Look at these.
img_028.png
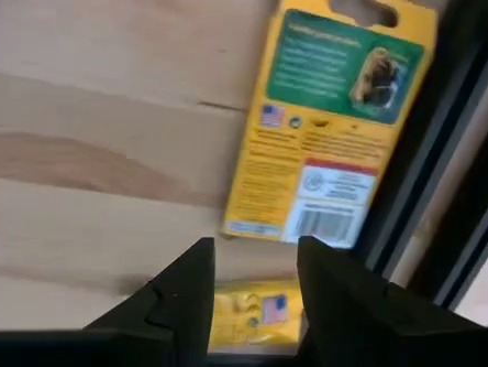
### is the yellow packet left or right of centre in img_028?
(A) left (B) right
(B) right

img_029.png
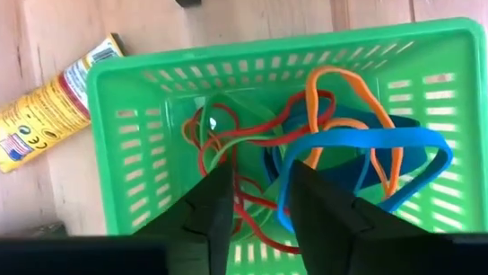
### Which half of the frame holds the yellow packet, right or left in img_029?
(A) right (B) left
(B) left

